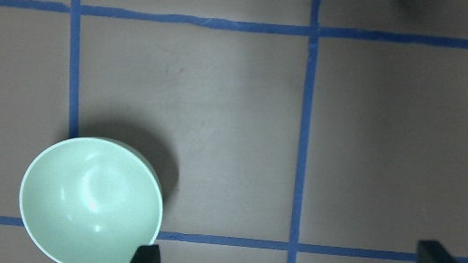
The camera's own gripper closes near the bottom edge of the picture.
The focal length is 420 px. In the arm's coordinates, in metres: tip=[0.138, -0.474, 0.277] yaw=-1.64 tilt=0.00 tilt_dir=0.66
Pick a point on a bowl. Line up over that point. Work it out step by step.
Bowl: at (91, 197)
Spot straight below the gripper: (267, 127)
Offset right in the picture ≈ -0.188 m
Offset up in the picture ≈ -0.072 m
Picture right, in the arm's axes = (cos(yaw), sin(yaw)) = (cos(-1.64), sin(-1.64)) = (-0.069, -0.998)
Picture up, in the arm's axes = (-sin(yaw), cos(yaw)) = (0.998, -0.069)
Move = offset right × picture right + offset up × picture up = -0.188 × (-0.069, -0.998) + (-0.072) × (0.998, -0.069) = (-0.059, 0.193) m
Target = tip + move = (0.138, -0.474) + (-0.059, 0.193) = (0.079, -0.281) m
Distance to move = √((-0.059)² + 0.193²) = 0.202 m
Lined up before the move (within 0.02 m)? 0.202 ≥ 0.02, so no
